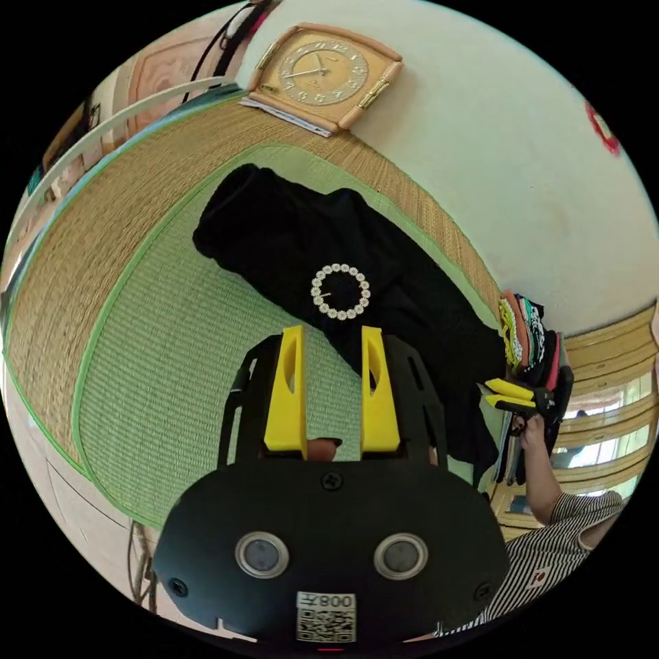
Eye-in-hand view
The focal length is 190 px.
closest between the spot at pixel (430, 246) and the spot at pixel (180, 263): spot at pixel (180, 263)
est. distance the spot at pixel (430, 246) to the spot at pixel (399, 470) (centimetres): 71.2
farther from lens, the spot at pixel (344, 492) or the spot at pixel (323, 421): spot at pixel (323, 421)
